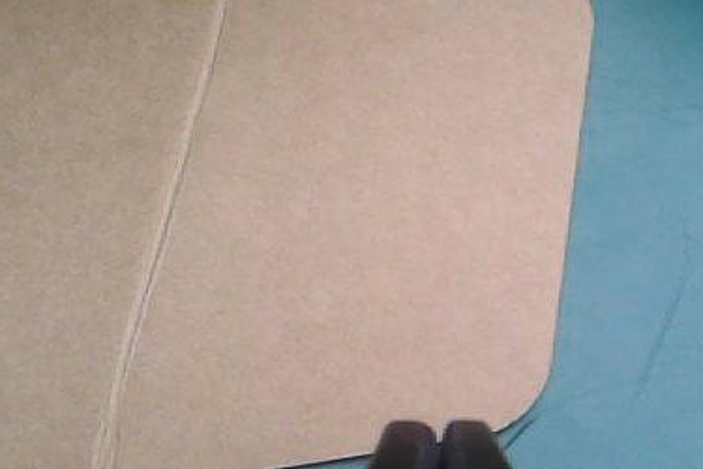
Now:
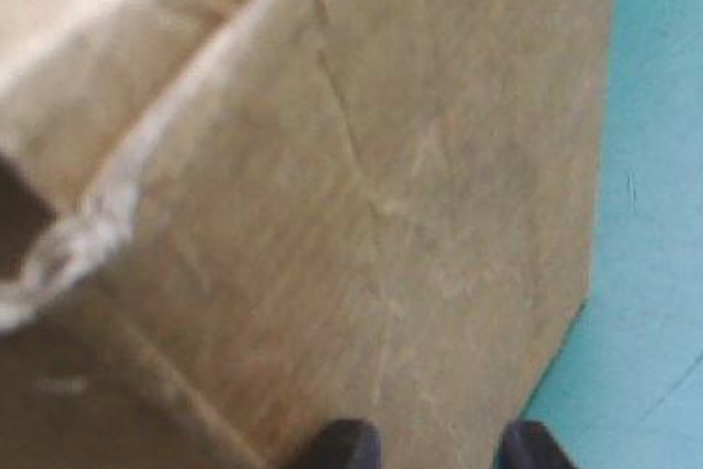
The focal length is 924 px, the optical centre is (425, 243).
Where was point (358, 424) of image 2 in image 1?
on the gripper
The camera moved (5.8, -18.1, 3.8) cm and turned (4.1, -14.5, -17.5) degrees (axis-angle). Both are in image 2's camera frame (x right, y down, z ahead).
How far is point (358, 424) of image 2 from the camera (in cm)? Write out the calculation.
Match in image 1: it moves with the camera, so can't triangulate
Depth ≈ 11.5 cm
